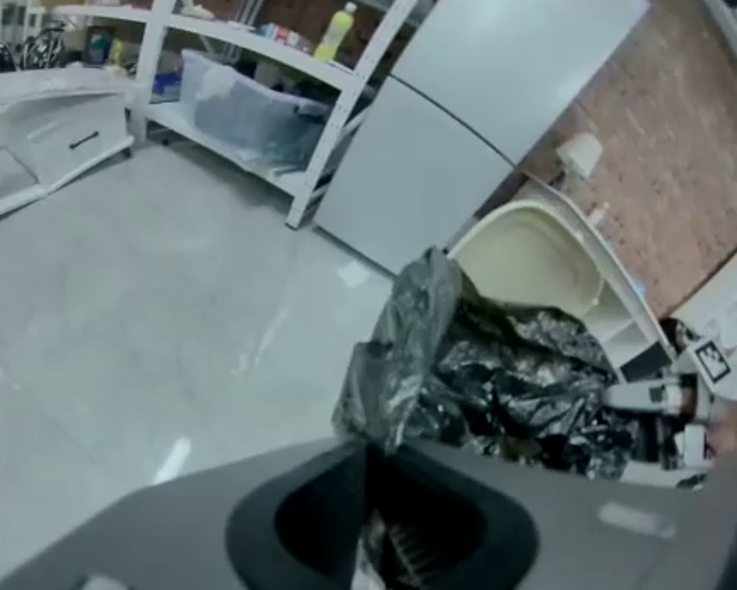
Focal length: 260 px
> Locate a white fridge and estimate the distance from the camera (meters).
column 485, row 89, 0.669 m
